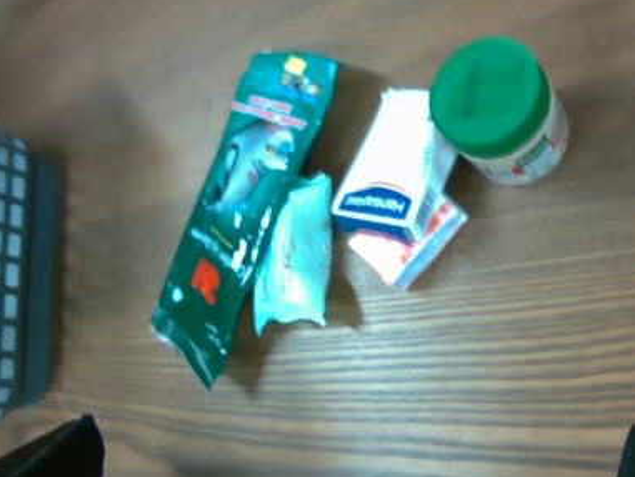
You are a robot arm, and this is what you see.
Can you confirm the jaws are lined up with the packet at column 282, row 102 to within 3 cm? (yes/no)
No.
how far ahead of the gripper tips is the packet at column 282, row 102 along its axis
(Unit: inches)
15.6 in.
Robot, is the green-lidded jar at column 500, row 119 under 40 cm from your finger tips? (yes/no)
Yes.
